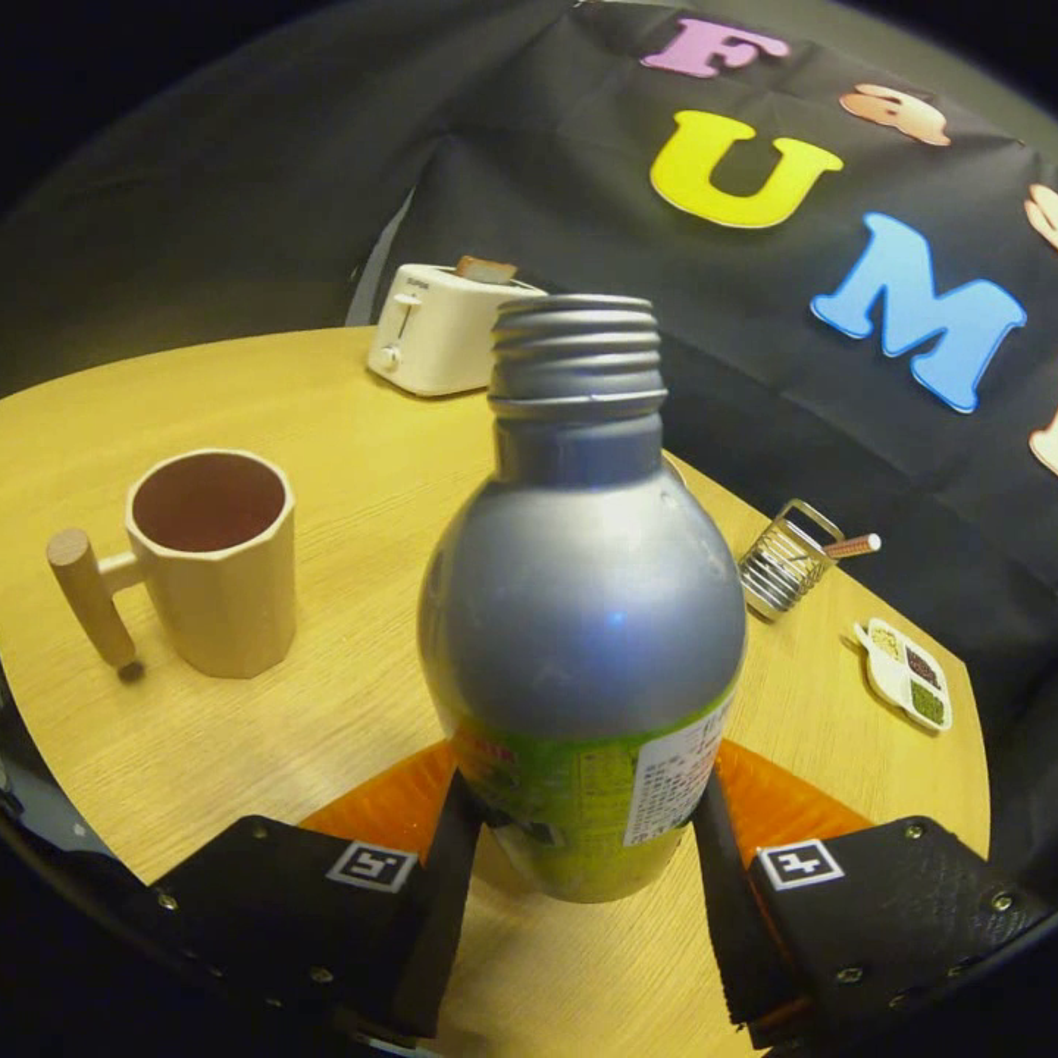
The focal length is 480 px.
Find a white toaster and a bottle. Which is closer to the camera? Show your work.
White toaster: at (434, 350), depth ≈ 49.7 cm
Bottle: at (584, 589), depth ≈ 6.9 cm
Depths: 6.9 < 49.7
Answer: bottle
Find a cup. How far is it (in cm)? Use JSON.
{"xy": [210, 501], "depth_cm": 20.6}
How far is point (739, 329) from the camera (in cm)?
68.8
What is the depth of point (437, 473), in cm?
43.3
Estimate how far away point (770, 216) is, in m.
0.573
